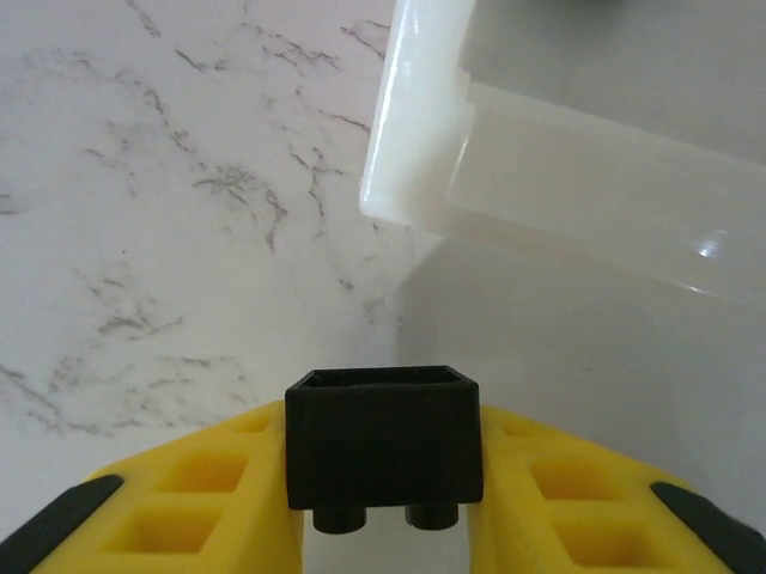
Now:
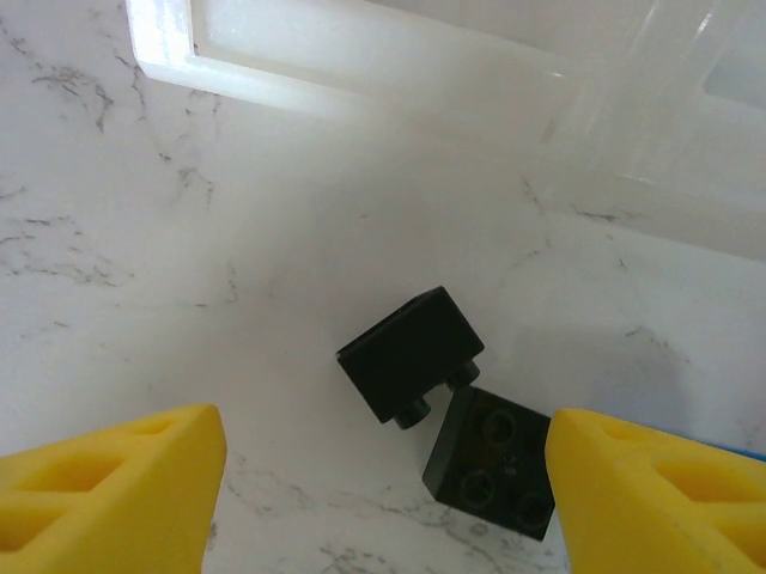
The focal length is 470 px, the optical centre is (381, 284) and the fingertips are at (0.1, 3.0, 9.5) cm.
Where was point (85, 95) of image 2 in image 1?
[254, 202]
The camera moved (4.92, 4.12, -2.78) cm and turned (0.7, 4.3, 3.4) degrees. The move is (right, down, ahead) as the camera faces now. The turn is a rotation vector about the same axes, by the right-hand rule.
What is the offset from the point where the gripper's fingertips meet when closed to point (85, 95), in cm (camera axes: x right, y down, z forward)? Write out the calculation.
Match in image 1: (254, 202)
Lens distortion: small
With the camera's turn undone = (254, 202) rotated by (-0.7, -4.3, -3.4) degrees = (211, 215)
Parallax in x = 211 - 85 = 126 px
Pixels from centre = 211 - 381 = -170 px
Depth = (focal length × move right - pixels from centre × move ahead) / parallax = (470 × 4.92 - (-170) × (-2.78)) / 126 = (2312.4 - 472.6) / 126 = 1839.8 / 126 = 14.6 cm
Right of the camera ≈ -9.3 cm
Down from the camera ≈ -6.0 cm
From the fingertips = (right, down, depth) - fingertips = (-9.3, -6.0, 14.6) - (0.1, 3.0, 9.5) = (-9.4, -9.0, 5.1) cm
Is that point where the fingertips would close? no
